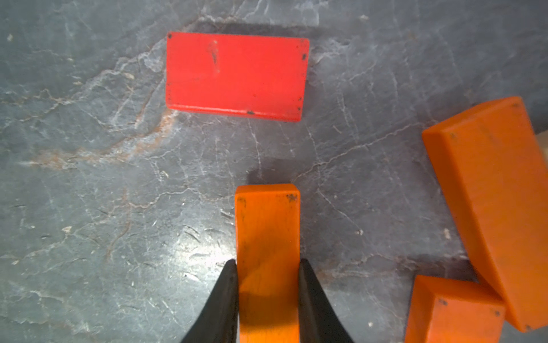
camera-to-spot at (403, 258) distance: 4in.
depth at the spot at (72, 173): 4in.
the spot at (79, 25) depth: 4in.
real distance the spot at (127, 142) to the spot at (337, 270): 5in.
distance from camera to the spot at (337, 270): 4in.
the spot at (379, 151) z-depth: 4in.
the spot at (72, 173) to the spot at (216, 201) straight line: 4in.
